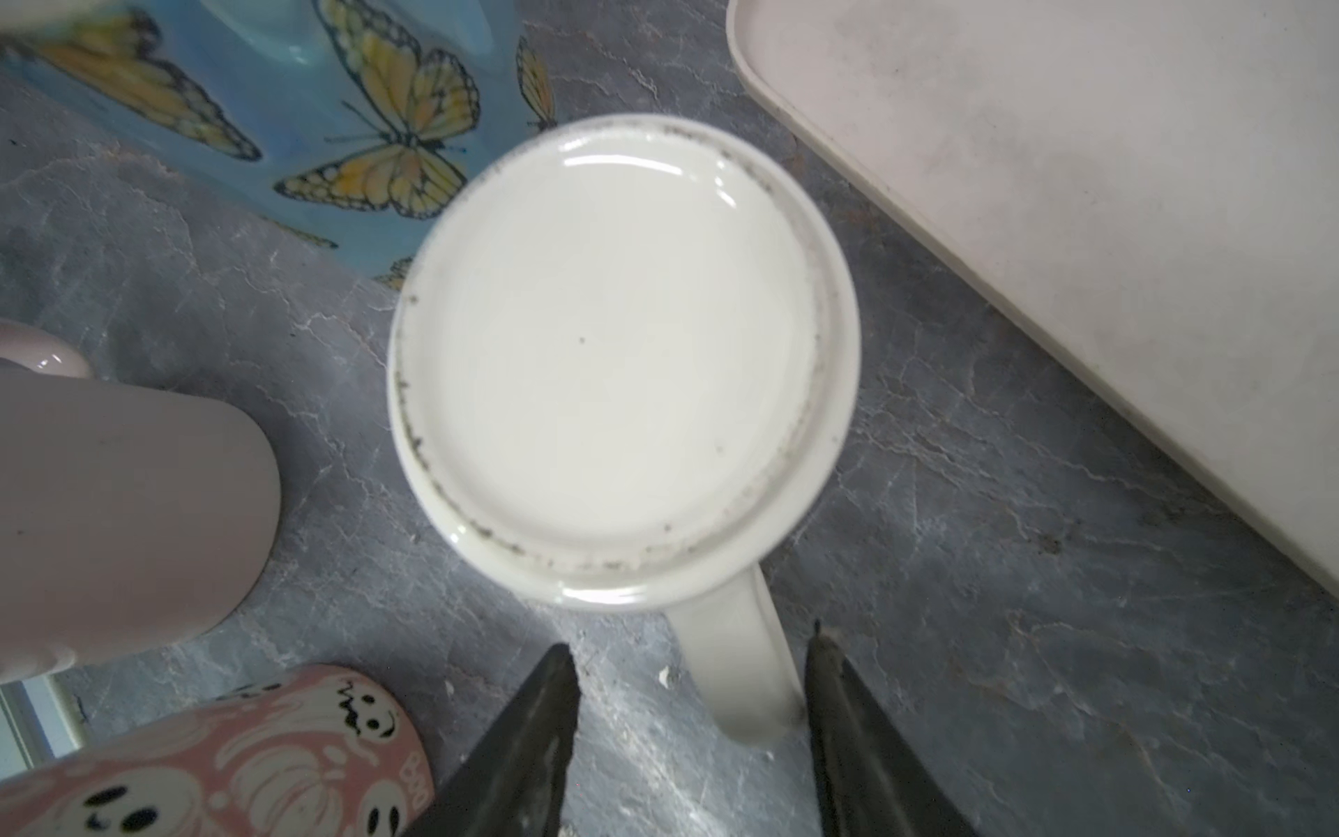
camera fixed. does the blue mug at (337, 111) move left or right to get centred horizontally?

right

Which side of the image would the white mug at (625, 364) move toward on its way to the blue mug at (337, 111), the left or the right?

left

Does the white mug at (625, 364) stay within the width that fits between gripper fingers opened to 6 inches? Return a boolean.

True

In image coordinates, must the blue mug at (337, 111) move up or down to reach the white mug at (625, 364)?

down

